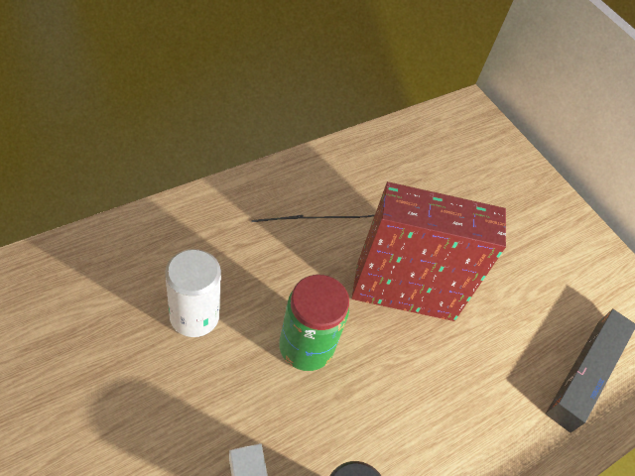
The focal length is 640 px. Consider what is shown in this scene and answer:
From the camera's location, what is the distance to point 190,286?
0.77 meters

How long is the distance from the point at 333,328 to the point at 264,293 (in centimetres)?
17.9

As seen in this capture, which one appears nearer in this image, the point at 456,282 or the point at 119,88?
the point at 456,282

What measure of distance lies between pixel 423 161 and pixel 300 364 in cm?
44.9

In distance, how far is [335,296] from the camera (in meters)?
0.78

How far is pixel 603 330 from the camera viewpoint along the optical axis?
910mm

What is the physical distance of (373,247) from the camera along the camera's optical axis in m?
0.82

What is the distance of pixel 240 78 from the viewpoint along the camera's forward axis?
2.19 meters

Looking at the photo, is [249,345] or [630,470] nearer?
[249,345]

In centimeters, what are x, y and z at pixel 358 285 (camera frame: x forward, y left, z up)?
(89.6, -5.7, -6.6)

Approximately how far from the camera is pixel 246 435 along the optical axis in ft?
2.63

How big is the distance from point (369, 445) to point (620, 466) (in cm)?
109.5

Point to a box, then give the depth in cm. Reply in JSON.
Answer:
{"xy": [591, 371], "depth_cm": 87.1}

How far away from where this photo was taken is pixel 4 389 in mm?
794

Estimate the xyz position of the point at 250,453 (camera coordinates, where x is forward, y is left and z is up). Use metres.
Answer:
(0.754, 0.078, -0.252)

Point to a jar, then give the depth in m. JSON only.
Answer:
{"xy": [314, 321], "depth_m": 0.752}

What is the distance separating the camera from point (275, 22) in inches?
93.76

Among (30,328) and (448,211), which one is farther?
(30,328)

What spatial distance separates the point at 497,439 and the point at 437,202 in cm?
32.6
